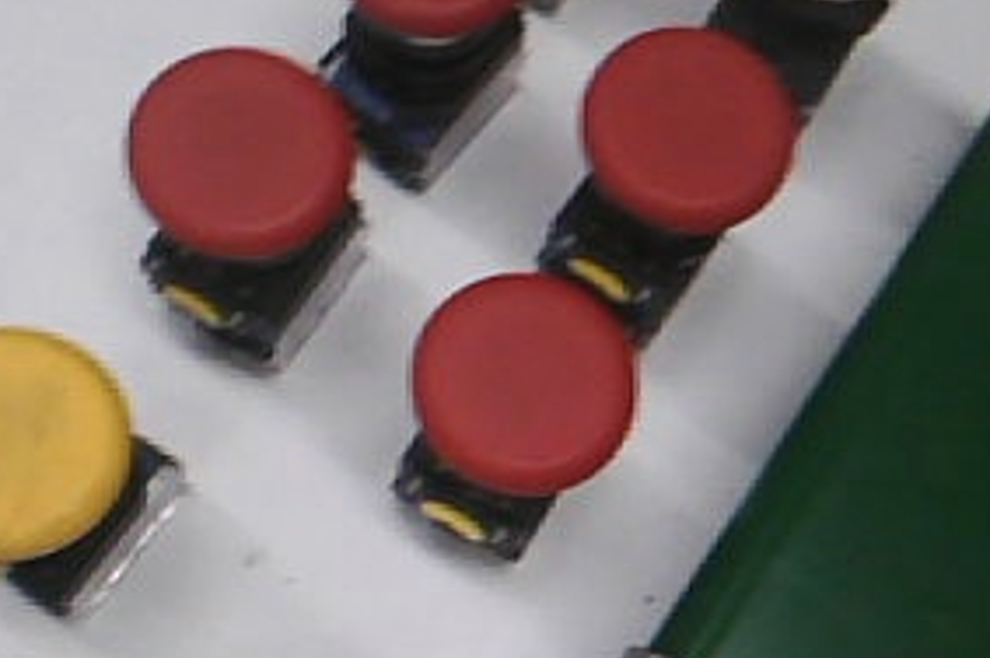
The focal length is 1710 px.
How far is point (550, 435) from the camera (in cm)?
28.3
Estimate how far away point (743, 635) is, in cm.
28.4
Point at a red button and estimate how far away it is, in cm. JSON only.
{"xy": [522, 372], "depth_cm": 28.5}
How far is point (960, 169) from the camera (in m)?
0.32
